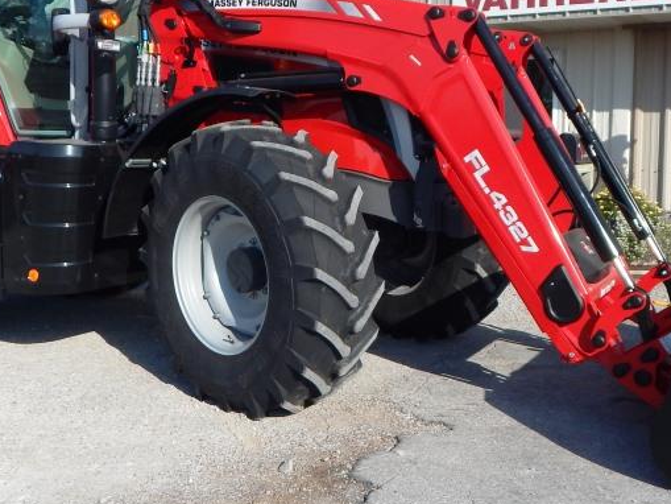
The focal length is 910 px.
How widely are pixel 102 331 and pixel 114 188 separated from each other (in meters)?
1.48

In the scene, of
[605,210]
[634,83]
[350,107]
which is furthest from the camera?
[634,83]

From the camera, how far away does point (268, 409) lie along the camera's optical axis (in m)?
3.80

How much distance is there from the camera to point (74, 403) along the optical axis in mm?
4231

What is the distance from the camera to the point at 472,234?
4.06 meters

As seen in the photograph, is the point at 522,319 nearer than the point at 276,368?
No

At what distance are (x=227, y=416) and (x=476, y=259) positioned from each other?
1565mm

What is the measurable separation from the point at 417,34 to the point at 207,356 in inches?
64.9

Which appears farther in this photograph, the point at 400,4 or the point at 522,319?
the point at 522,319

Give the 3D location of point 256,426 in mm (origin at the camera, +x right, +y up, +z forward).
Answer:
(-337, -738, 3930)

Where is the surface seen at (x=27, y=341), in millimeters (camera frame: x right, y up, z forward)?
(-1763, -503, 5245)

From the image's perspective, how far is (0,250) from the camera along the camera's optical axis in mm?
4422

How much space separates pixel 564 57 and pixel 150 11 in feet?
17.7

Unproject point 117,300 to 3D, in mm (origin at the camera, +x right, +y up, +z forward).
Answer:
(-1498, -325, 6296)

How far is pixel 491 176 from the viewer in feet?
11.6

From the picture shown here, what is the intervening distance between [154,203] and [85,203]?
398mm

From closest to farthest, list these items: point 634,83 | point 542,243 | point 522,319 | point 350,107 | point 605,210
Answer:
point 542,243
point 350,107
point 522,319
point 605,210
point 634,83

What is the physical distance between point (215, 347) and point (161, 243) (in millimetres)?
526

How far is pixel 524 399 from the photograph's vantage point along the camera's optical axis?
4.38 m

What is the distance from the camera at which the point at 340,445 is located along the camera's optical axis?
378 cm

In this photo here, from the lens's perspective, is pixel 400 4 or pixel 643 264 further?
pixel 643 264

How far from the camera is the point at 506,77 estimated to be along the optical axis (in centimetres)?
364

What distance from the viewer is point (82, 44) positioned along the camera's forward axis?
4.49 m
